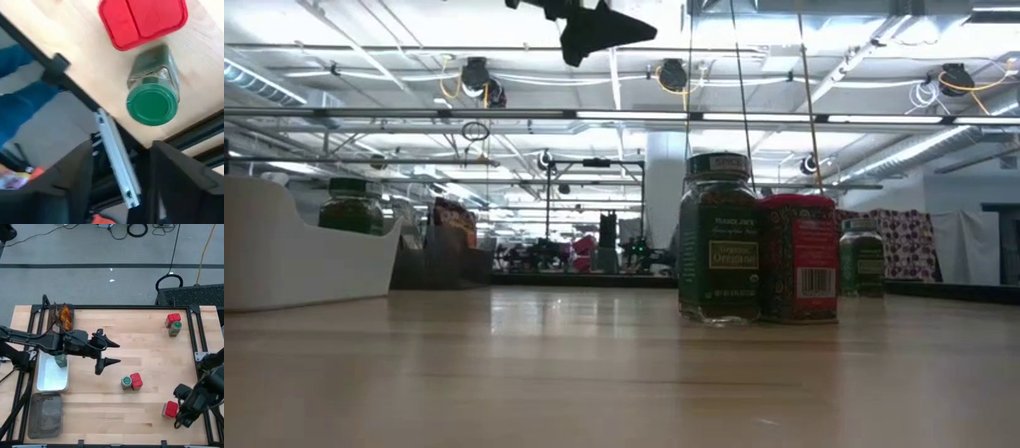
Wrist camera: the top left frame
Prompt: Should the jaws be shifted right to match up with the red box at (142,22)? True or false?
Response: true

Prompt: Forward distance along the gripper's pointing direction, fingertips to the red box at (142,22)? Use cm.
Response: 8 cm

